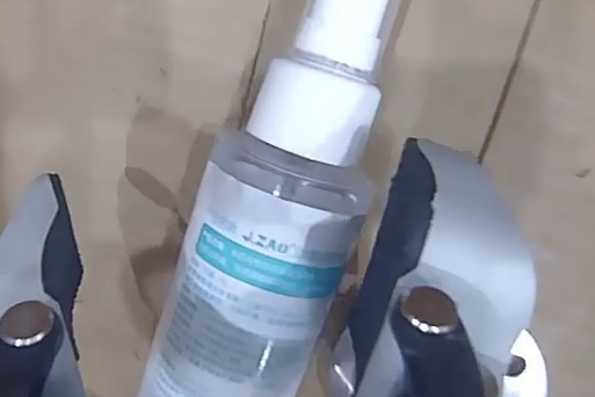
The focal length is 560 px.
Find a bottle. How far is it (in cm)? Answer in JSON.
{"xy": [285, 194], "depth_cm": 11.4}
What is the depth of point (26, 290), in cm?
9.6
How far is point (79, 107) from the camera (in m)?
0.16
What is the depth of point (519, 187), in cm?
14.1
